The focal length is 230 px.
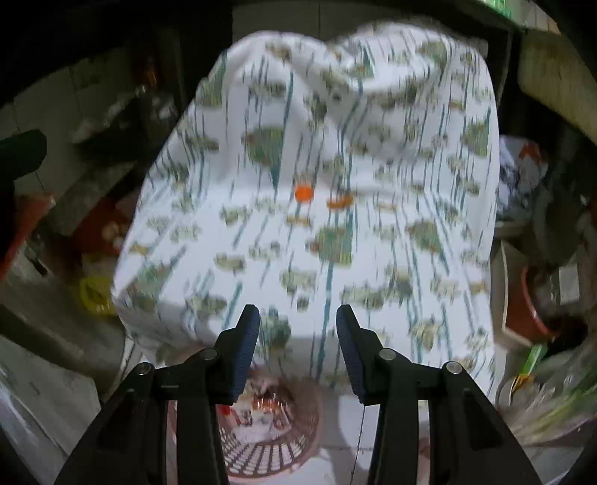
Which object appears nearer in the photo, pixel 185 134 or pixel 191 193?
pixel 185 134

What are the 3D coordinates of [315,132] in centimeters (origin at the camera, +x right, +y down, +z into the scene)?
(2.4, -16.9, 29.6)

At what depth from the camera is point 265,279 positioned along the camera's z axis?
0.269 meters

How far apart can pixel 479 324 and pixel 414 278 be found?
0.117m

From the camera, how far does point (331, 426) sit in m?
0.402

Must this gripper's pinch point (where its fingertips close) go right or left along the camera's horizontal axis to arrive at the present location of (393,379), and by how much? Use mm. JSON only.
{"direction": "right", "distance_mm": 29}

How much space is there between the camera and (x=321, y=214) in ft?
1.145

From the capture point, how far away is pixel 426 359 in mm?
202

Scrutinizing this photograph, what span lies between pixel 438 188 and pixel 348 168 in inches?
7.76

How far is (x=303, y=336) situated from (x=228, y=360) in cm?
16.0

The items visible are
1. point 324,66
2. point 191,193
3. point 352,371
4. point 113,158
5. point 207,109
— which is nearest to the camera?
point 352,371

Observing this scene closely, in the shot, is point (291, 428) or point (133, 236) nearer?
point (133, 236)

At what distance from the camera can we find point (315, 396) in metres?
0.275

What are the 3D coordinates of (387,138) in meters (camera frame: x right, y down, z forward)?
(0.141, -0.179, 0.313)

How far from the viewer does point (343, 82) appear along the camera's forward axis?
23.6cm

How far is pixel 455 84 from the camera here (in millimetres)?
261

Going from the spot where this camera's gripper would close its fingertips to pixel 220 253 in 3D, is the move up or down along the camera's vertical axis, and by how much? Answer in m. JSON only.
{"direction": "up", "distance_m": 0.033}

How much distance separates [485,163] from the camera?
0.304 metres

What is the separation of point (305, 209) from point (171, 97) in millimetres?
450

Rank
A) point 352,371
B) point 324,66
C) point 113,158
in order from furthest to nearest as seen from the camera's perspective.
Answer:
1. point 113,158
2. point 324,66
3. point 352,371

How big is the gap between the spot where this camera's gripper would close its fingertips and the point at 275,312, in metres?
0.119

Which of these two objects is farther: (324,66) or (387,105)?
(387,105)

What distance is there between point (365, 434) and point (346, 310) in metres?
0.495

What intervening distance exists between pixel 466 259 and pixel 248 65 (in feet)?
1.408

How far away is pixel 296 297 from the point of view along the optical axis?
25.4cm

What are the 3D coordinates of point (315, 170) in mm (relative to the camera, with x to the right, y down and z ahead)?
(27, -131, 357)

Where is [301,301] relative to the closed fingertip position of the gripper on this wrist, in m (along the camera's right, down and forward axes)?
(0.002, 0.020, 0.122)
